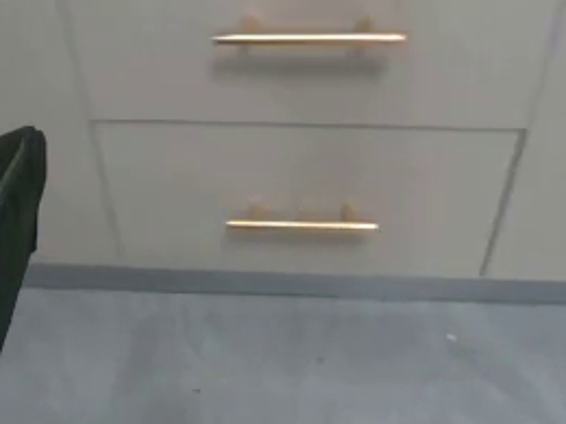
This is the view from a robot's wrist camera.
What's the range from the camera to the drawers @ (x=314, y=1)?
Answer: 22.8 inches.
